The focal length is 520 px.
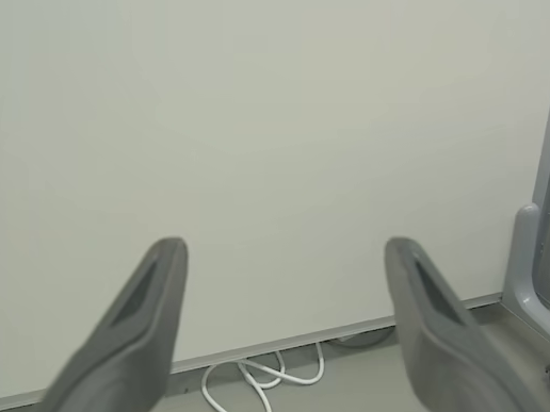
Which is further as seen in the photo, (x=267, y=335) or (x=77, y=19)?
(x=267, y=335)

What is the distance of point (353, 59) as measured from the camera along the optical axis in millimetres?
634

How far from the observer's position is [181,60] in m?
0.588

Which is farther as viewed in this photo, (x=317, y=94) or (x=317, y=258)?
(x=317, y=258)

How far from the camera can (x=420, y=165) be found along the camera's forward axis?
2.356 feet

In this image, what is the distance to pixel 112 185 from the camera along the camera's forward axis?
626 mm

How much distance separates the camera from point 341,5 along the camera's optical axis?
605 mm

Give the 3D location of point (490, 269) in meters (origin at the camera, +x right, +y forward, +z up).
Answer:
(0.356, 0.835, -0.105)

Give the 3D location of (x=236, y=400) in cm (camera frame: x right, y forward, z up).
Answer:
(-5.8, 78.3, -29.5)

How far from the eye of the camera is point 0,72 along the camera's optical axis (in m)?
0.550

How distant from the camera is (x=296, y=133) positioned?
65.5cm

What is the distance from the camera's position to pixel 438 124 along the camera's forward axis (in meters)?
0.700

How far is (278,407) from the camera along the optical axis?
76.6 centimetres

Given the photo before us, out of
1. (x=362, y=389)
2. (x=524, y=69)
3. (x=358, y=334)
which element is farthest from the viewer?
(x=358, y=334)

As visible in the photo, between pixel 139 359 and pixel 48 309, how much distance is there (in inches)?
25.77

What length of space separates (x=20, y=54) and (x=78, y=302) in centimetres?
31.0

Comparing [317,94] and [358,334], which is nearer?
[317,94]

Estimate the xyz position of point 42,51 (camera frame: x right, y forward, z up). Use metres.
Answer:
(-0.241, 0.551, 0.161)

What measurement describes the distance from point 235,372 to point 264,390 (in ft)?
0.210

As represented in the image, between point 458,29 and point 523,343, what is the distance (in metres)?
0.536

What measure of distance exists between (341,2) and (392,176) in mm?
241

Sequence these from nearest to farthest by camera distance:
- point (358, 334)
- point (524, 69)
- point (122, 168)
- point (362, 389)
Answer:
point (122, 168) → point (524, 69) → point (362, 389) → point (358, 334)

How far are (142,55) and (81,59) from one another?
63mm
